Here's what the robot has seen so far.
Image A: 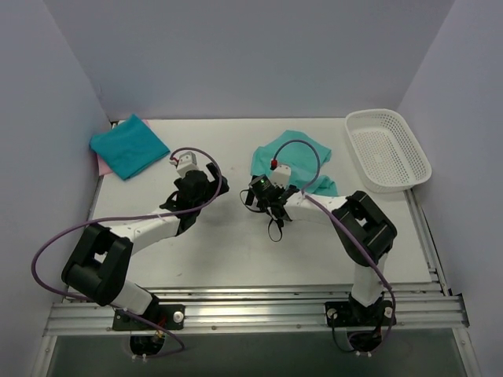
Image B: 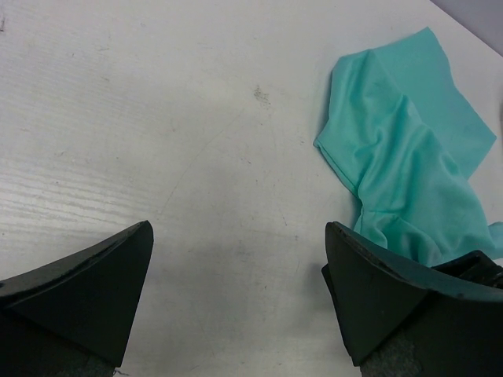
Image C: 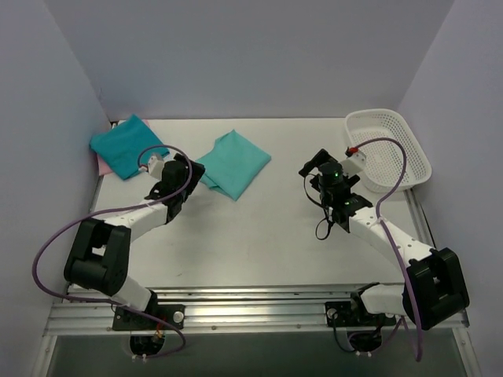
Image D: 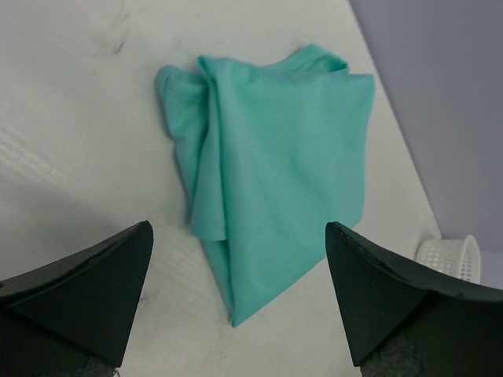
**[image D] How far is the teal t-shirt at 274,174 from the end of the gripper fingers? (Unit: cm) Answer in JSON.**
{"value_cm": 13.5}

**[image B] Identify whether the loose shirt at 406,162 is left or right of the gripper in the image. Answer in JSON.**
{"value": "right"}

